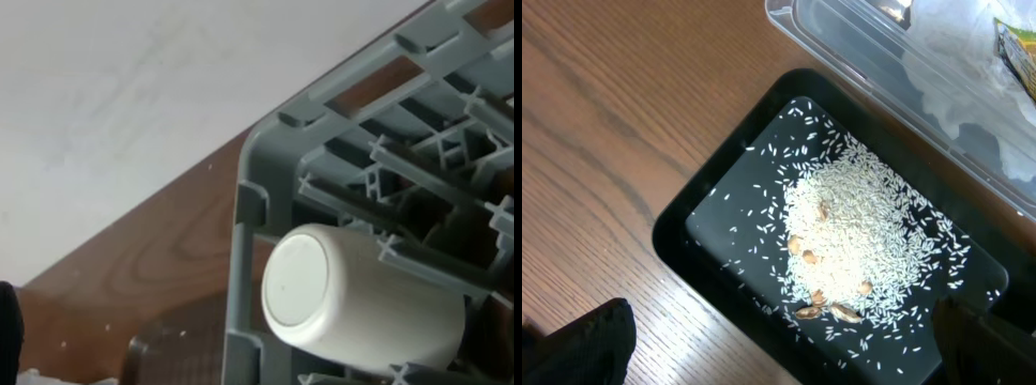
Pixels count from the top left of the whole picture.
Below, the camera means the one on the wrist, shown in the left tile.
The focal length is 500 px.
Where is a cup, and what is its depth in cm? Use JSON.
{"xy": [361, 306], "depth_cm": 21.8}
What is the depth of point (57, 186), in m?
0.709
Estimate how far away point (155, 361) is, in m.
0.521
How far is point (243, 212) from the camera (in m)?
0.318
